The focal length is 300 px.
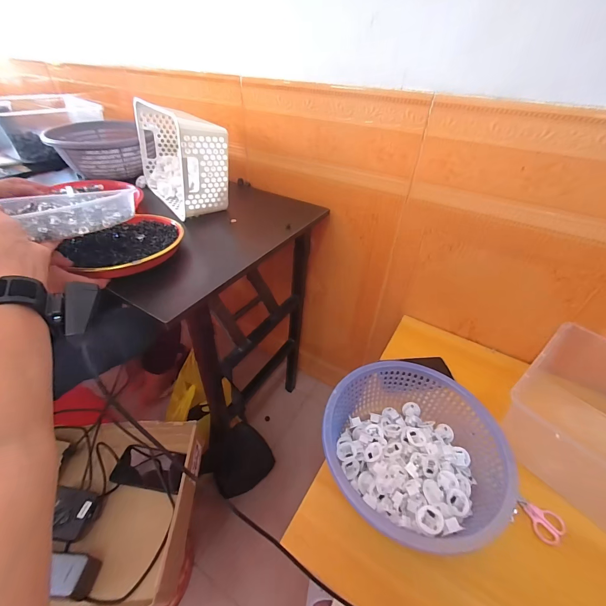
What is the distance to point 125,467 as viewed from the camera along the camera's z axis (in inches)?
24.47

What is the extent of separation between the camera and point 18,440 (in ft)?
0.694

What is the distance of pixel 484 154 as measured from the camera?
536mm

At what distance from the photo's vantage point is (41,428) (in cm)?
23.7

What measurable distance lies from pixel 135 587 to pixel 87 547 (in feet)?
0.423

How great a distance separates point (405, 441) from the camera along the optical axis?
0.500 metres

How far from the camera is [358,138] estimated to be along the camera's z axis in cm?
62.3

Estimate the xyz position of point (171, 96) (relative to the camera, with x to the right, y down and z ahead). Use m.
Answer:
(-0.377, -0.593, 0.848)

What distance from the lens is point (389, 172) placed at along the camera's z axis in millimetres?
631

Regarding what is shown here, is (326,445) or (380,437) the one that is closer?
(326,445)

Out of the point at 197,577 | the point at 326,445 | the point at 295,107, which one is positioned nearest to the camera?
the point at 326,445

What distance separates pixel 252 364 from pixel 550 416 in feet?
3.208

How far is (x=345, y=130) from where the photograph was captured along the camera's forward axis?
2.068ft

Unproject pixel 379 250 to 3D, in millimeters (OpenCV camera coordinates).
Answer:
(195, -135, 753)

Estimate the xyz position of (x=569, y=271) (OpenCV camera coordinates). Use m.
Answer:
(0.507, -0.059, 0.561)

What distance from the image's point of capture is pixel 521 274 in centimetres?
60.9

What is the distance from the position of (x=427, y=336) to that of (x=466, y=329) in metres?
0.092

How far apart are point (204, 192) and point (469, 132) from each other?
0.533 m

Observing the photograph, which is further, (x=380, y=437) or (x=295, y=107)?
(x=295, y=107)

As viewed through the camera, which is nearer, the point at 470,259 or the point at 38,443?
the point at 38,443

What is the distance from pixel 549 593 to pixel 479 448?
18.4 cm

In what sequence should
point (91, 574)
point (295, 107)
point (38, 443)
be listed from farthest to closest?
point (295, 107)
point (91, 574)
point (38, 443)

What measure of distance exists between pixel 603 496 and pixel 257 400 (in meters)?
0.929
